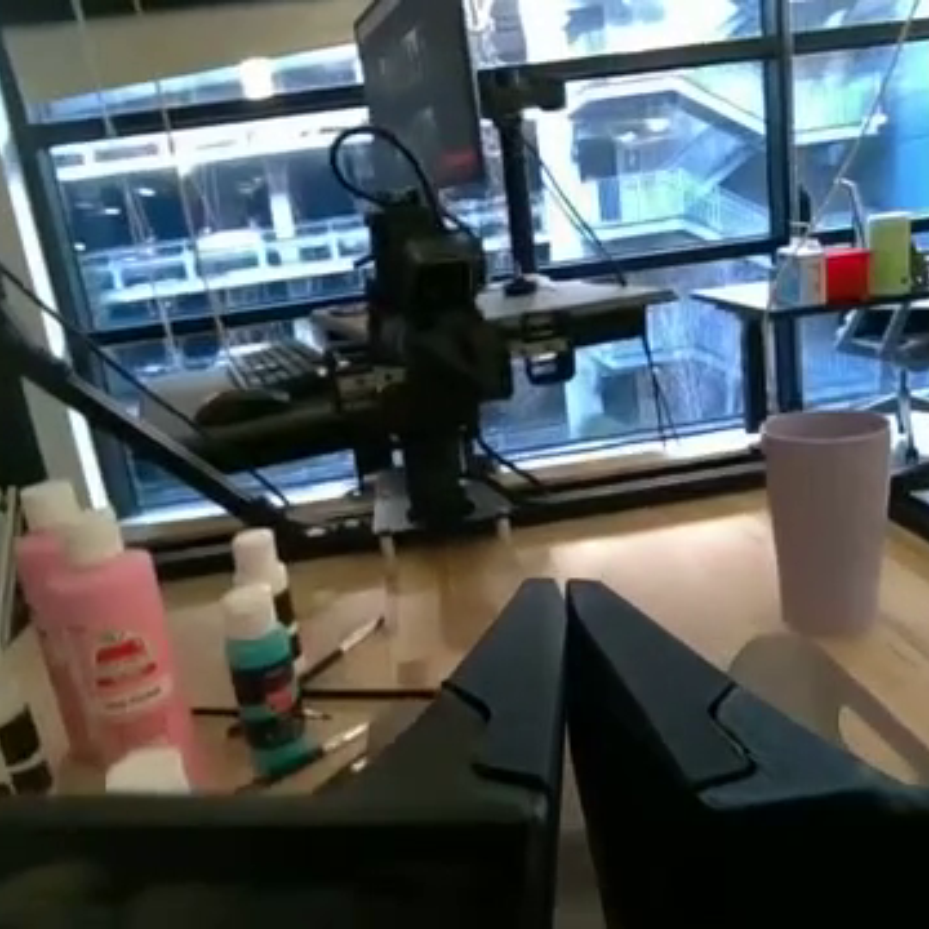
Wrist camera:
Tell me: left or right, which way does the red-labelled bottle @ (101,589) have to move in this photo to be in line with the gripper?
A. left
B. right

B. right

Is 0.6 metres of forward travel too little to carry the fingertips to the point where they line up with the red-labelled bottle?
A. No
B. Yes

A. No

